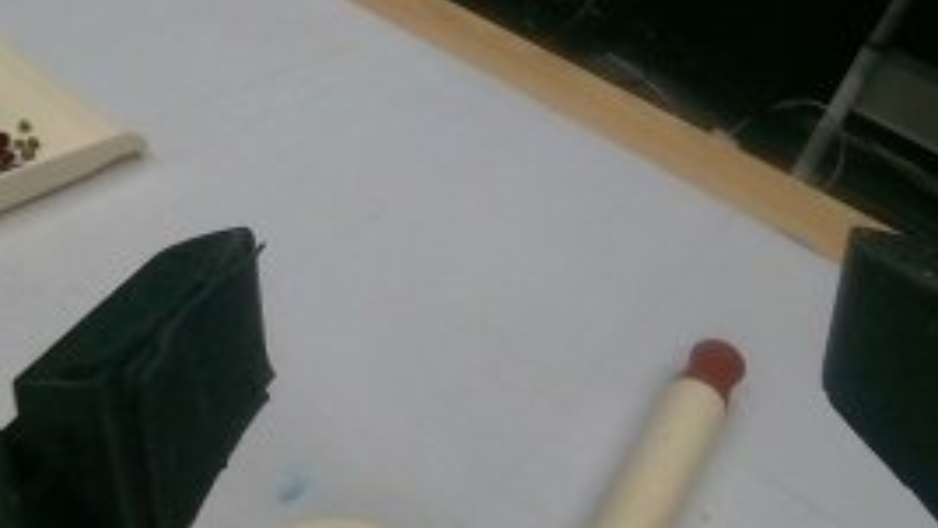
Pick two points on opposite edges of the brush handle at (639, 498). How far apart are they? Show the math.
Actual size ≈ 1.9 cm
Edges: (617, 487), (673, 517)
Size in the image = √((673 - 617)² + (517 - 487)²) = 64 px
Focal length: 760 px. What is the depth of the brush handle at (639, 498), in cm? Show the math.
Distance from the camera = focal length × actual size / size in the image = 760 × 1.9 / 64 = 22.6 cm
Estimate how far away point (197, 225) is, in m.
0.32
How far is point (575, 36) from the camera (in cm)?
194.2
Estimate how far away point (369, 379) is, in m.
0.28
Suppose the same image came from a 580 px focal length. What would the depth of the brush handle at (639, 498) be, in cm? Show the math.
Distance from the camera = focal length × actual size / size in the image = 580 × 1.9 / 64 = 17.2 cm
